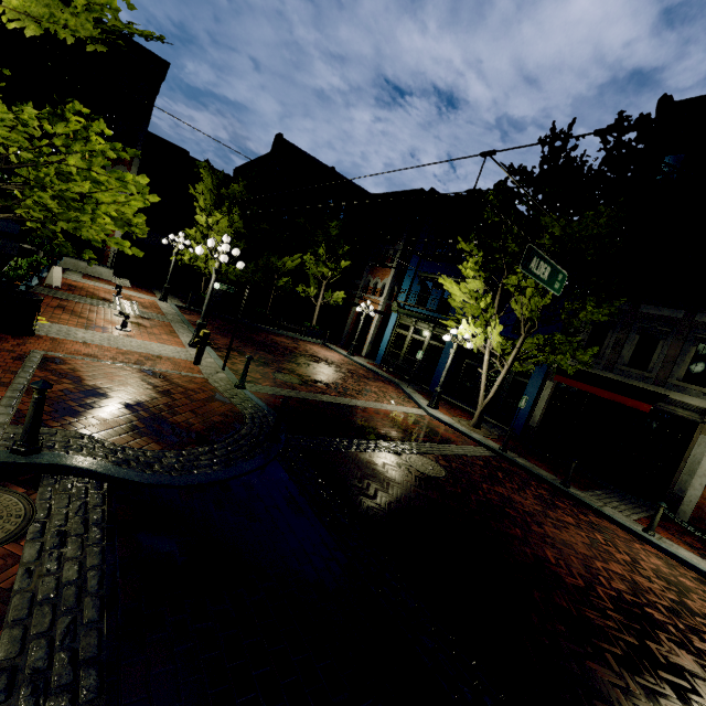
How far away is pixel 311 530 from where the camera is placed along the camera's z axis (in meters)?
4.66

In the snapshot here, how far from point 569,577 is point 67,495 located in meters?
7.16

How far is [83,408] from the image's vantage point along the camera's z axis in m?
5.46

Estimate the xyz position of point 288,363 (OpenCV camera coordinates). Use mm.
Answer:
(-2658, 432, 14539)

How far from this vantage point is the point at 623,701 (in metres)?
3.69

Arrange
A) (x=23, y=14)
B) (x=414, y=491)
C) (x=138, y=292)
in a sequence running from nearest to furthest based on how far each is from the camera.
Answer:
1. (x=23, y=14)
2. (x=414, y=491)
3. (x=138, y=292)

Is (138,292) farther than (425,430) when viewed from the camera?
Yes

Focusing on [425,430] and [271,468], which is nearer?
[271,468]

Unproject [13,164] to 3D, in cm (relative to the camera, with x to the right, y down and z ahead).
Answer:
(-358, -198, 372)

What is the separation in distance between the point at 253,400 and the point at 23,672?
6259mm

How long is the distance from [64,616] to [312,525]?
2.67 metres

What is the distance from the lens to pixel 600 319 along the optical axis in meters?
11.0

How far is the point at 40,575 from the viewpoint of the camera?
2924 mm

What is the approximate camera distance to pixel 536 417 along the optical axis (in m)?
15.3

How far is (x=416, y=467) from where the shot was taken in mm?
8094

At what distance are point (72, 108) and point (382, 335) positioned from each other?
2304cm

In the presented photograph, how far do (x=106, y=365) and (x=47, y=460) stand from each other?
394cm

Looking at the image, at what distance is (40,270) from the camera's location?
30.5 feet

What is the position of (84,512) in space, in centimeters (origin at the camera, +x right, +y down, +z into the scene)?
(-281, 167, 370)

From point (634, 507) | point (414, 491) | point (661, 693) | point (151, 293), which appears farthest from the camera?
point (151, 293)

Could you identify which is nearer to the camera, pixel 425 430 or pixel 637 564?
pixel 637 564

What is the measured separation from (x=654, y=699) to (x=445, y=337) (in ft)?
39.2

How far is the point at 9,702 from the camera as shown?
2.13m
